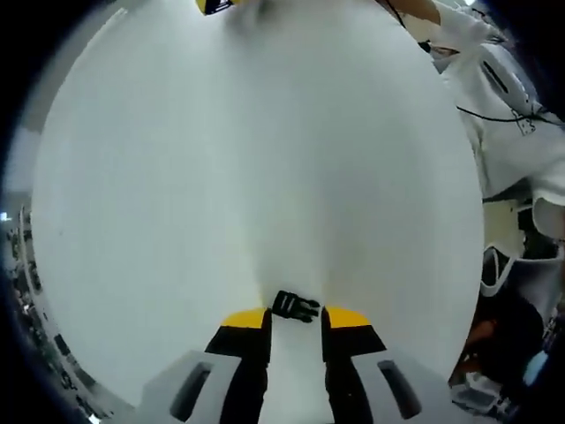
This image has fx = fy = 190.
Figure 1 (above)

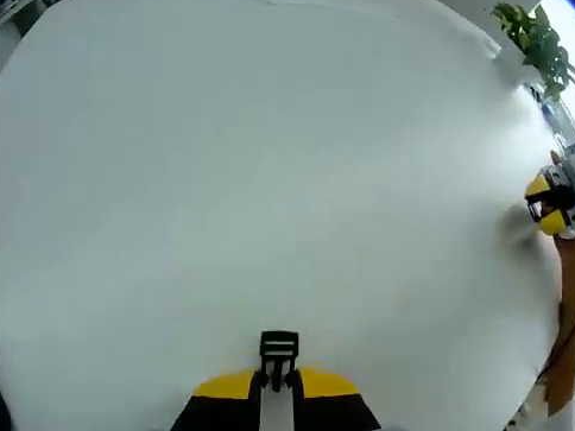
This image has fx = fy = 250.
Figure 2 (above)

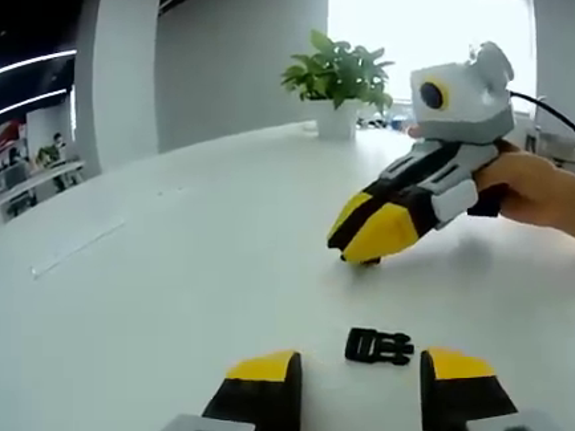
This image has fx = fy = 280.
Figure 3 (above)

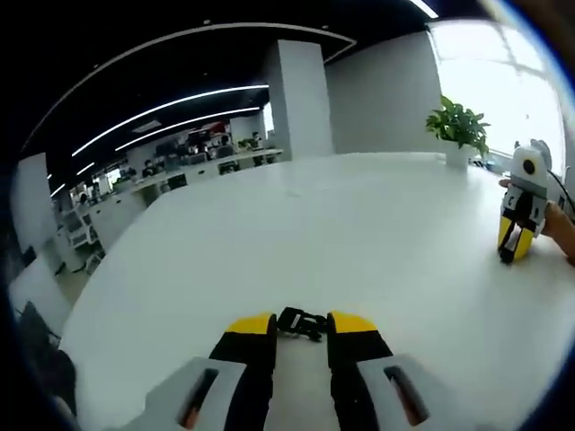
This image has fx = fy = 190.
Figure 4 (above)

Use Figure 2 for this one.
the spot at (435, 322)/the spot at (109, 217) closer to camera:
spot at (109, 217)
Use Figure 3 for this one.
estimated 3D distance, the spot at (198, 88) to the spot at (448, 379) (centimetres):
348.2
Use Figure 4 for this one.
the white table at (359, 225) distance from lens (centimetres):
24.3
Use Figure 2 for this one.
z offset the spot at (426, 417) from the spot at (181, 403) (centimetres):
2.2
